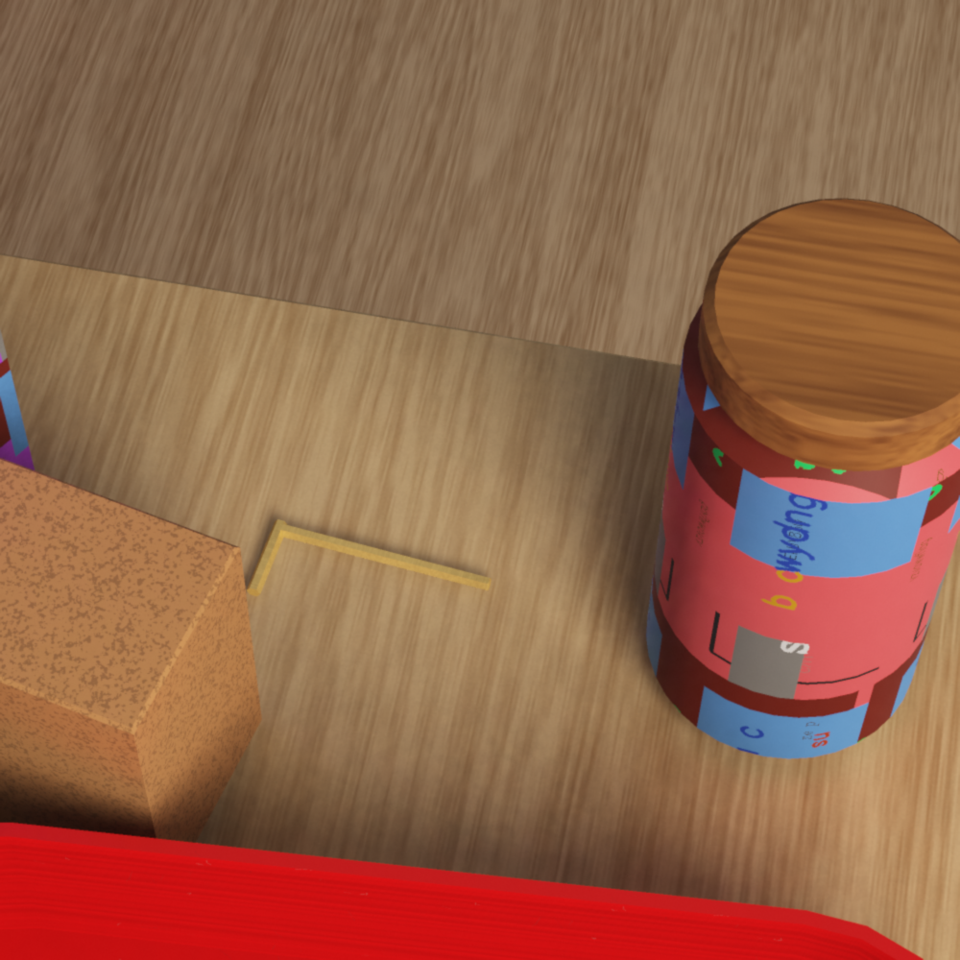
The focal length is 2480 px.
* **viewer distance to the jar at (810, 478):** 0.465 m
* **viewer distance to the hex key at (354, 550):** 0.583 m
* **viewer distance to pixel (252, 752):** 0.557 m
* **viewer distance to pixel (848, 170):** 1.802 m
